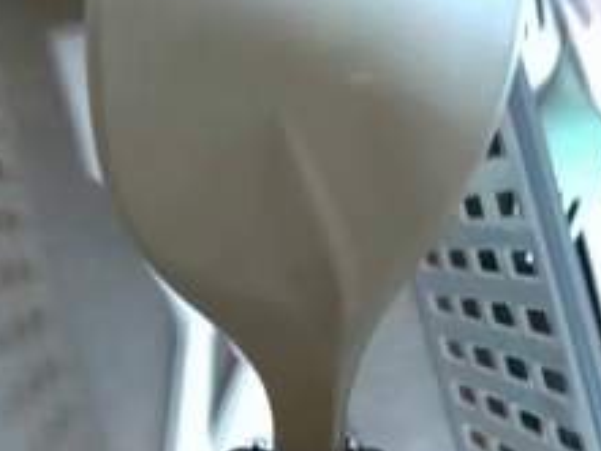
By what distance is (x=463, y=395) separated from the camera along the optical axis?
10.25 inches

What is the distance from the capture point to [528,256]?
193 mm

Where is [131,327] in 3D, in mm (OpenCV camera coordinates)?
(-49, 30, 259)

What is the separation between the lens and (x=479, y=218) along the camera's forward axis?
0.699 feet

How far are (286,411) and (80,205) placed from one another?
181 millimetres

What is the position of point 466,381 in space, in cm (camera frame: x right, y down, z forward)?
(4.7, 4.4, 25.2)

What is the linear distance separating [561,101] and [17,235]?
0.16 meters

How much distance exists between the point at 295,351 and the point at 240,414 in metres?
0.18

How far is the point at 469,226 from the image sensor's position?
222mm

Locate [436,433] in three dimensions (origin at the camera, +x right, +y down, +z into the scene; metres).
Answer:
(0.041, 0.063, 0.274)

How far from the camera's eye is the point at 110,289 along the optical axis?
258 mm

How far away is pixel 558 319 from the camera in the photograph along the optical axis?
0.19 metres

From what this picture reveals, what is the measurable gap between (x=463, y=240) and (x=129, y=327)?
10.0 centimetres

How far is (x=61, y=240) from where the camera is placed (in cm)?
25.6

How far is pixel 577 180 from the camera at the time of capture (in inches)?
10.32

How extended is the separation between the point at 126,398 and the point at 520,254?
125 mm

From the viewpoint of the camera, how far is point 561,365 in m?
0.19
